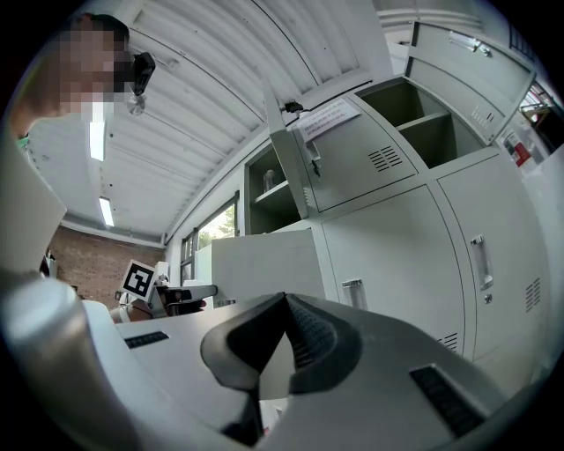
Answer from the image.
In the real scene, the point at (x=183, y=185) and the point at (x=306, y=222) are separated by 2.5 m, point to point.
From the point at (x=204, y=180) to the point at (x=266, y=183) it is 1.9 m.
The z-distance from the camera to the point at (x=201, y=160) is 1.6 m.
Out of the point at (x=306, y=222) and the point at (x=266, y=183), the one further from the camera is the point at (x=266, y=183).
The range from the camera to the point at (x=348, y=187) is 0.3 m.
The camera is separated from the point at (x=204, y=180) by 2.0 m.
The point at (x=183, y=185) is at a depth of 1.9 m.
